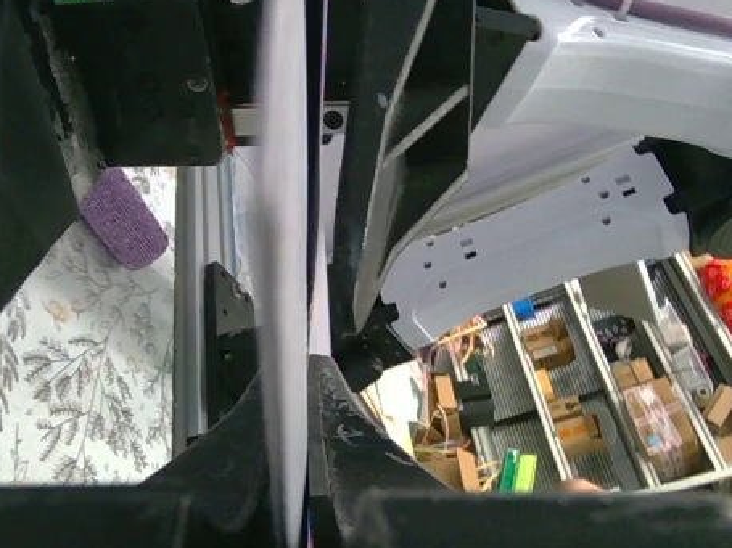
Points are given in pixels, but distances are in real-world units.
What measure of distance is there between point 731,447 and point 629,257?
12.122 feet

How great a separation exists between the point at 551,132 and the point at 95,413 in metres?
0.623

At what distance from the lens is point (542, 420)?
13.178 ft

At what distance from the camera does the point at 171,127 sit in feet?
0.656

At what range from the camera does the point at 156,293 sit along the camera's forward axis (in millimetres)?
490

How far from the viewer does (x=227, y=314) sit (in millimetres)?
560

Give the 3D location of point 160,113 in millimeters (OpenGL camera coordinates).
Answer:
(-60, 47, -197)

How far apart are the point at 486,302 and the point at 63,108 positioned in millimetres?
352

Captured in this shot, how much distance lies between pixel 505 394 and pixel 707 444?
3.599ft

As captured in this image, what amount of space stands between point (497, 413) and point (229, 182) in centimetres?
374.4

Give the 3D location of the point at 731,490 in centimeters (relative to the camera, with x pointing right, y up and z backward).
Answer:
(179.9, -107.7, -354.0)

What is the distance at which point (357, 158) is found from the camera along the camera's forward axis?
13.7 centimetres

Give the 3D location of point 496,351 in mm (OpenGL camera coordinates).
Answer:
(808, -488, -4428)

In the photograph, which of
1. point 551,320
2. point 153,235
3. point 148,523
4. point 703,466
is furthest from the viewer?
point 551,320

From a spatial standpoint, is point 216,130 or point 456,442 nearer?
point 216,130

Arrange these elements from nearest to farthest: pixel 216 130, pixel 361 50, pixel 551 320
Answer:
pixel 361 50
pixel 216 130
pixel 551 320

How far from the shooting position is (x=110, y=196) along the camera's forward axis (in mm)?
421

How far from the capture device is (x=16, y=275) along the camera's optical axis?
153mm

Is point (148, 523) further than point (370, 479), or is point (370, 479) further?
point (370, 479)

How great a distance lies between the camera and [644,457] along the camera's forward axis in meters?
3.717

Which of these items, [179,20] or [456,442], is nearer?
[179,20]

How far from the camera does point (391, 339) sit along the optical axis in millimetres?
486

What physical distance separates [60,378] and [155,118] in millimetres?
216
